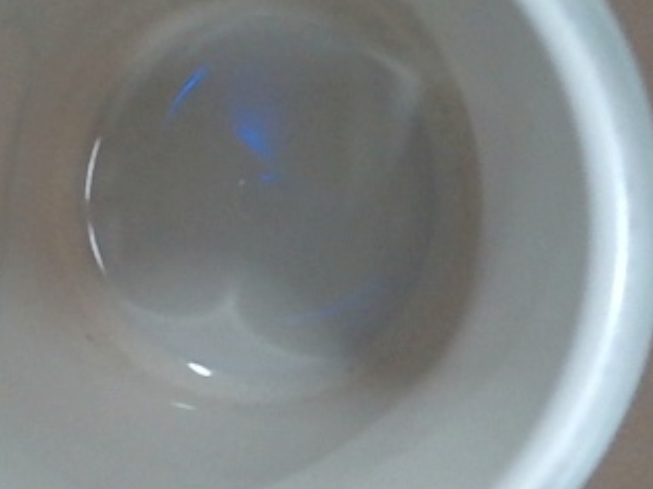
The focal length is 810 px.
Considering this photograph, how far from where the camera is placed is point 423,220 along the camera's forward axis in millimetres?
171

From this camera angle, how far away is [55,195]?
0.158 metres

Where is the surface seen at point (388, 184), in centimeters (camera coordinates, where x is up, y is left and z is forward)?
(1.2, -1.3, 17.0)

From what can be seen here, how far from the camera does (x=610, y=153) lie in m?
0.089

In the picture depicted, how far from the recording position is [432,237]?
0.172m

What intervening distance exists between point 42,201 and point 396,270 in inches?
2.88

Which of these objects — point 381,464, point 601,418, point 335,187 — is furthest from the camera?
point 335,187

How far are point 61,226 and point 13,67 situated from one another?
4.6 centimetres

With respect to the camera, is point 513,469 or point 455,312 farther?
point 455,312

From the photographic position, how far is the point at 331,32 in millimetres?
166

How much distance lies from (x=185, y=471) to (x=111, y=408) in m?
0.020

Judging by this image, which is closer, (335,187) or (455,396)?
(455,396)

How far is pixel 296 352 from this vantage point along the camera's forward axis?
0.172 m

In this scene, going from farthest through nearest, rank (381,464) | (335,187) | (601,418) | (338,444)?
(335,187), (338,444), (381,464), (601,418)

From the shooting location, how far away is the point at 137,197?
0.169 metres

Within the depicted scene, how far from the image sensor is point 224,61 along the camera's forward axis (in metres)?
0.166

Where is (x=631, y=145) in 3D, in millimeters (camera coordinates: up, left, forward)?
(11, -33, 89)

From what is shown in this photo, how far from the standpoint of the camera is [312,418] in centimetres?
16.1

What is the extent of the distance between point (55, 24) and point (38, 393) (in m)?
0.058

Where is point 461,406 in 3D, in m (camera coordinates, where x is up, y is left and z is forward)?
(-0.024, -0.020, 0.120)

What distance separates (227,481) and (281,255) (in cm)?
5.7

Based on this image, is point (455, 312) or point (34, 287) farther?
point (455, 312)

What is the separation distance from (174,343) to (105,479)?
5.7 centimetres
